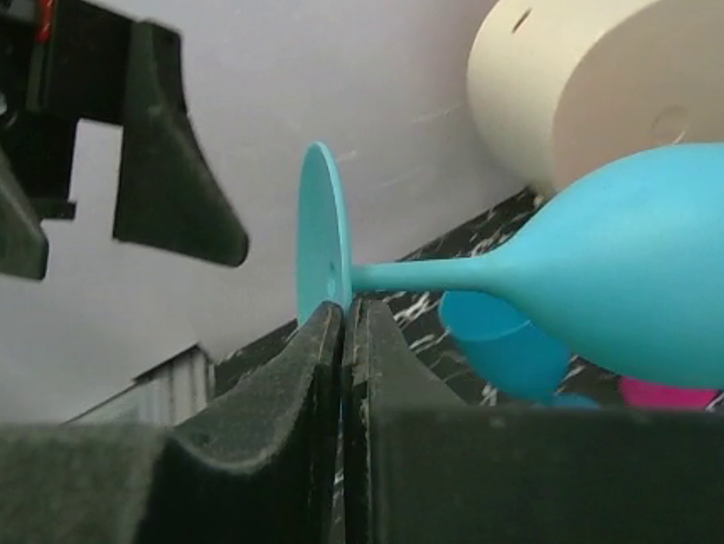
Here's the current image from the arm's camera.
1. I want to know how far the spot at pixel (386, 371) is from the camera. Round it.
approx. 10 centimetres
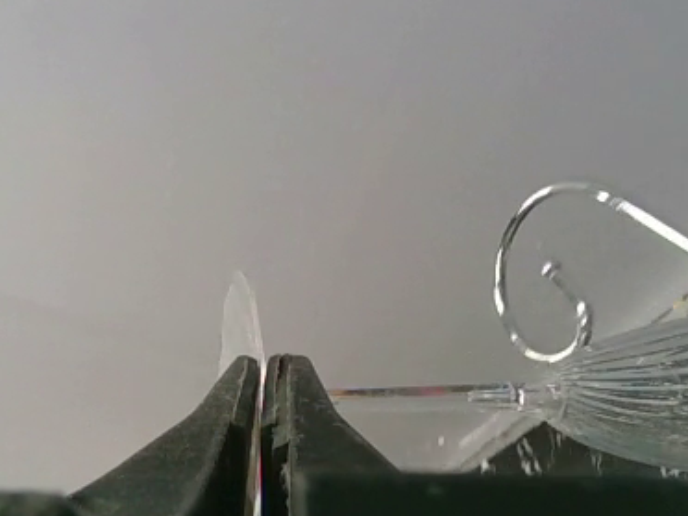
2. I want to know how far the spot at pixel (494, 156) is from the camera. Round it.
approx. 51 centimetres
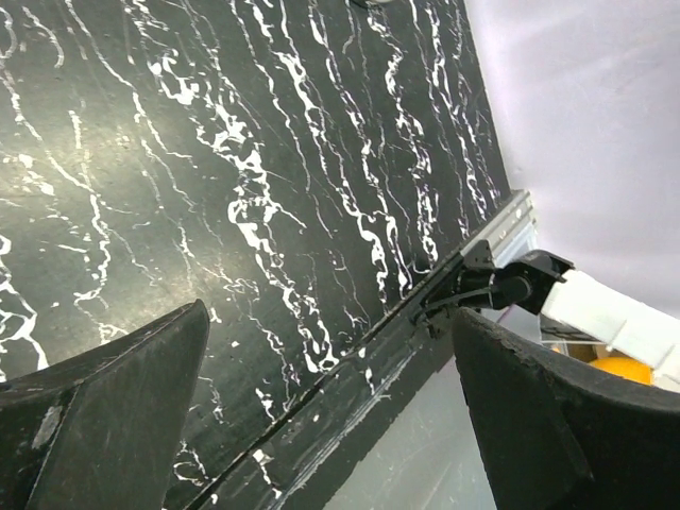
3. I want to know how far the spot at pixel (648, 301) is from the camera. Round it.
approx. 75 centimetres
